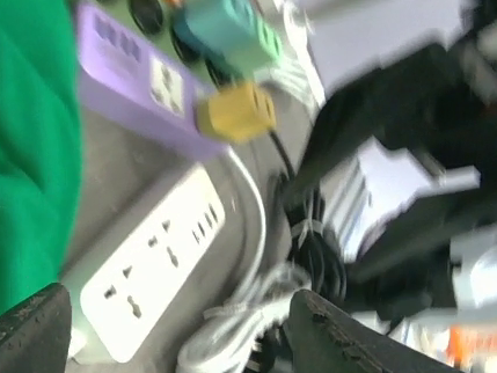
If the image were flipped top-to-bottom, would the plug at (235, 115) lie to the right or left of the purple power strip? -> right
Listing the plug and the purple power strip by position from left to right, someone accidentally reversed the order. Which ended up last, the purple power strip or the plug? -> the purple power strip
